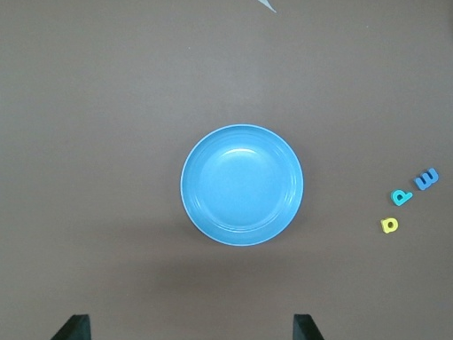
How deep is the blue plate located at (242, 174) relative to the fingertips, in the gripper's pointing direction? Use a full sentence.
Along the gripper's pointing direction, the blue plate located at (242, 174) lies ahead of the fingertips by 0.41 m.
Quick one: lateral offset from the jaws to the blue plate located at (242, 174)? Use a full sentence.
Compared with the fingertips, the blue plate located at (242, 174) sits off to the side by 0.06 m to the right.
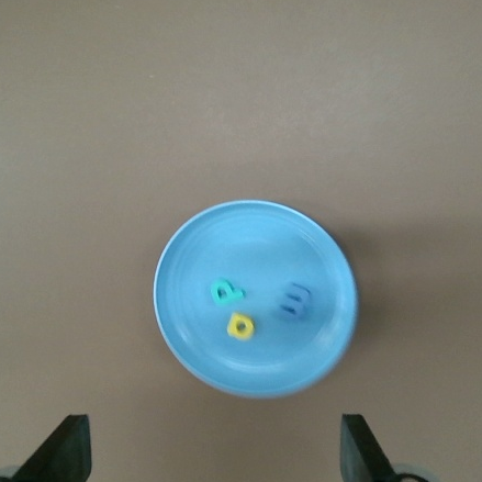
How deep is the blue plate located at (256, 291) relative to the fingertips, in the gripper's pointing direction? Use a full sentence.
Along the gripper's pointing direction, the blue plate lies ahead of the fingertips by 0.26 m.
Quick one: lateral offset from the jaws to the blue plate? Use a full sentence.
Compared with the fingertips, the blue plate sits off to the side by 0.02 m to the right.
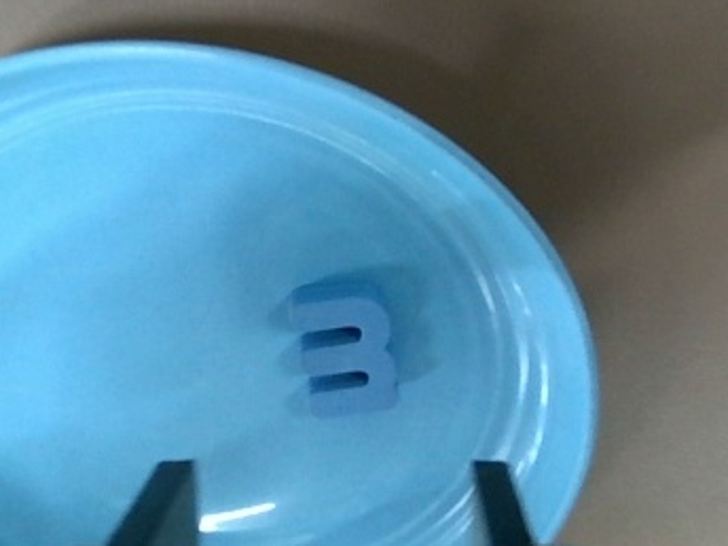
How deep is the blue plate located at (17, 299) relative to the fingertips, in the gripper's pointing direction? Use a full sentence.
Along the gripper's pointing direction, the blue plate lies ahead of the fingertips by 0.04 m.
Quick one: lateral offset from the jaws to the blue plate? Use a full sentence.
Compared with the fingertips, the blue plate sits off to the side by 0.08 m to the left.
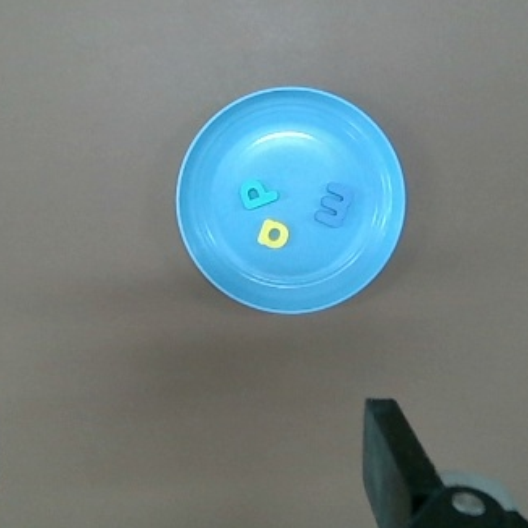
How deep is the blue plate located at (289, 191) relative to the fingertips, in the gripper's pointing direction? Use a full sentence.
Along the gripper's pointing direction, the blue plate located at (289, 191) lies ahead of the fingertips by 0.40 m.
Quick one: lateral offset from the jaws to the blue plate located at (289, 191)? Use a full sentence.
Compared with the fingertips, the blue plate located at (289, 191) sits off to the side by 0.07 m to the right.
